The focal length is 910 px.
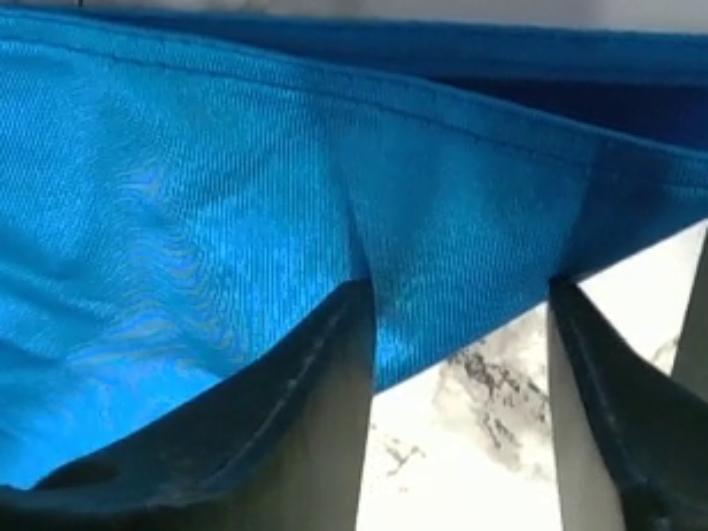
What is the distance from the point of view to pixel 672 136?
0.130m

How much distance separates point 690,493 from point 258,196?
10.1 cm

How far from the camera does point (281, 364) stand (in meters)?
0.111

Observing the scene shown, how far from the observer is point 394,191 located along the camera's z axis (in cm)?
14.3

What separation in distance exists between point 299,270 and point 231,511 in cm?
9.1

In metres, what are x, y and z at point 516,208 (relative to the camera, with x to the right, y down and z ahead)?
(0.025, -0.009, 0.138)

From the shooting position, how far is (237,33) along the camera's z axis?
0.434 ft

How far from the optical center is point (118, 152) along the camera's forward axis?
0.153m

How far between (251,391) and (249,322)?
0.079m

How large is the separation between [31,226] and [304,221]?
0.052 m

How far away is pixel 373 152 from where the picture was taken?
0.138m

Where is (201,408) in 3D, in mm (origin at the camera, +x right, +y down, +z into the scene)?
(-16, 15, 100)

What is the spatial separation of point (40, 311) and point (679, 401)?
0.460 feet

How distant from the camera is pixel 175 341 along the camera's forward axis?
0.635 ft

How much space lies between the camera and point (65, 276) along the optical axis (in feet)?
0.597

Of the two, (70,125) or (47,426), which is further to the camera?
(47,426)

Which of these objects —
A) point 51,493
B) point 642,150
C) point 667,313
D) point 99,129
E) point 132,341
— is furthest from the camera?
point 132,341

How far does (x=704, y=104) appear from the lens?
0.126 metres

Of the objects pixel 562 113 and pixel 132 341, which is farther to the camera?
pixel 132 341

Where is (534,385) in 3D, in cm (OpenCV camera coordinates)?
(3.9, 2.6, 19.5)

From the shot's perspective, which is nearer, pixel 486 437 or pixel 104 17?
pixel 104 17

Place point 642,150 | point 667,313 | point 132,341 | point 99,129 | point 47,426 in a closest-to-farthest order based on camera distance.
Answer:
point 642,150 < point 99,129 < point 667,313 < point 132,341 < point 47,426

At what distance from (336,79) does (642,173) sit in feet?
0.152
